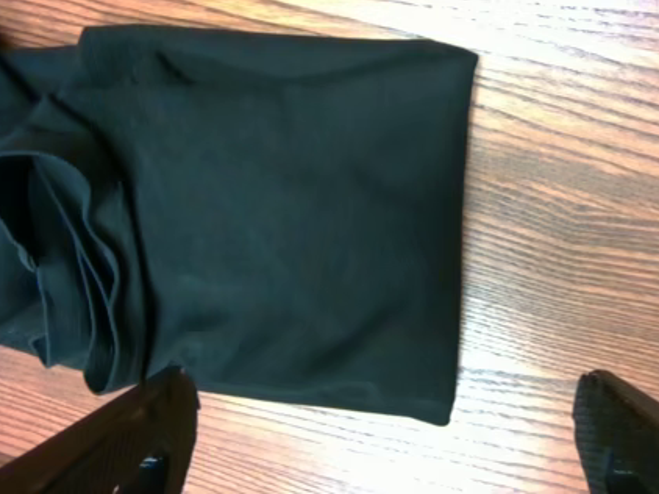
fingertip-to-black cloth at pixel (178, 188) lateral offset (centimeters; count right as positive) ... -11.1
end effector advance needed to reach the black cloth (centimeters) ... 17.8
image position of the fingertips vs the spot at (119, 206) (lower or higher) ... lower
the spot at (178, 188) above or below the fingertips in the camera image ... above
